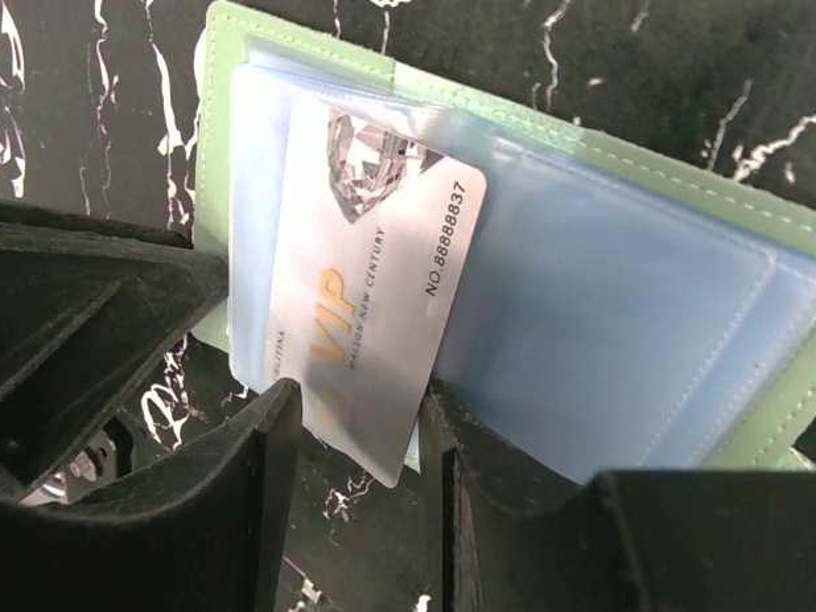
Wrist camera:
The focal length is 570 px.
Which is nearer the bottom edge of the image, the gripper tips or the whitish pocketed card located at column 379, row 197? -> The gripper tips are closer to the bottom edge than the whitish pocketed card located at column 379, row 197.
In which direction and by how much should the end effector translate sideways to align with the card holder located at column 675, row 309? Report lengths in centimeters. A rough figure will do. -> For the card holder located at column 675, row 309: 6cm to the right.
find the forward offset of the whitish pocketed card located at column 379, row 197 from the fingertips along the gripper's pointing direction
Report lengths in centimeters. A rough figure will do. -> Roughly 2cm ahead of the tips.
